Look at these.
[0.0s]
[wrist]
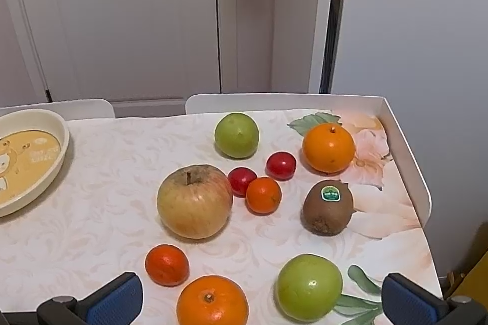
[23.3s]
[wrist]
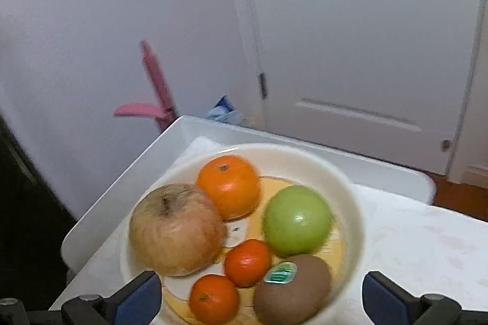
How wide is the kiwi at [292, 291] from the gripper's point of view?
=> 0.059 m.
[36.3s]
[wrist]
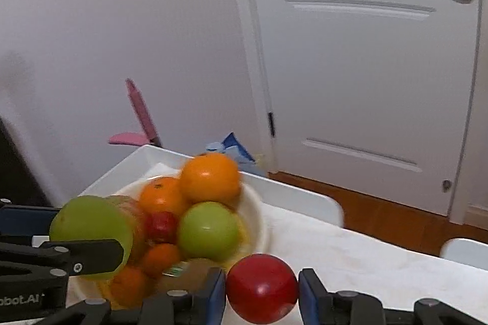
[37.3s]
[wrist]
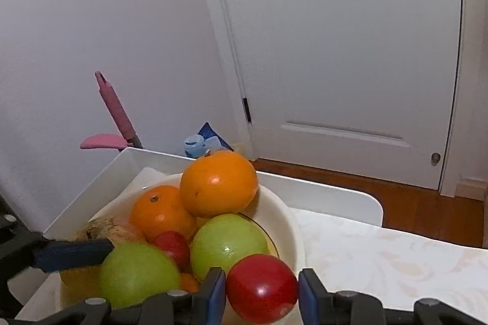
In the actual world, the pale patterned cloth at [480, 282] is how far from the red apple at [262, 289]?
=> 0.203 m.
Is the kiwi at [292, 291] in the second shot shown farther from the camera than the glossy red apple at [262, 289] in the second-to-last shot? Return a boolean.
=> True
